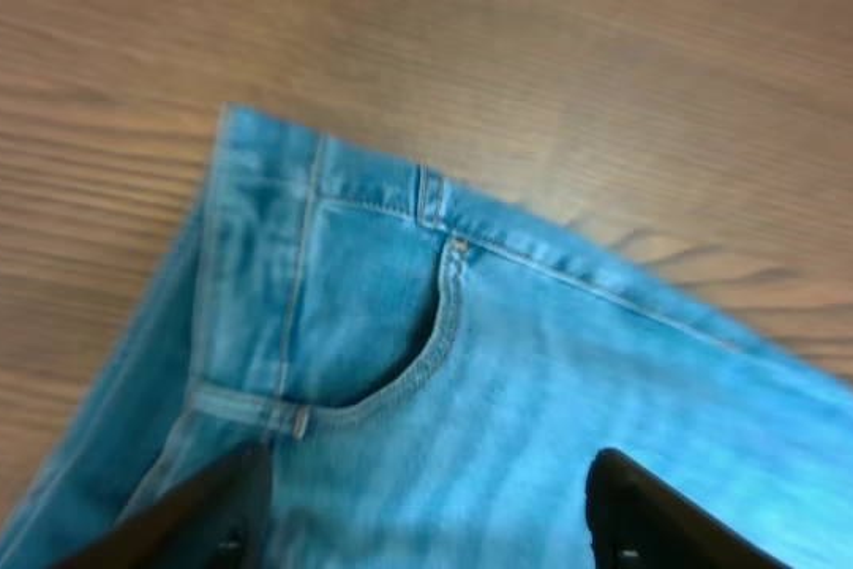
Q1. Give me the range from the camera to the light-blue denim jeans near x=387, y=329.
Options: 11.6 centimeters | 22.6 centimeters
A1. 22.6 centimeters

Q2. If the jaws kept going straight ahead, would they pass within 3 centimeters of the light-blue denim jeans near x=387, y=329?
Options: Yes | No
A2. No

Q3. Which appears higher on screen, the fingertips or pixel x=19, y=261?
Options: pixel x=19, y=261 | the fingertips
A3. pixel x=19, y=261

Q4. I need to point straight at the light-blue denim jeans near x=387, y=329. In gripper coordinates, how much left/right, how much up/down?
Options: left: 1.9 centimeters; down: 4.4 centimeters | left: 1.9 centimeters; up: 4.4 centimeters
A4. left: 1.9 centimeters; down: 4.4 centimeters

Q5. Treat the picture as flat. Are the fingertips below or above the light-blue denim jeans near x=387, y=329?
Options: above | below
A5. below

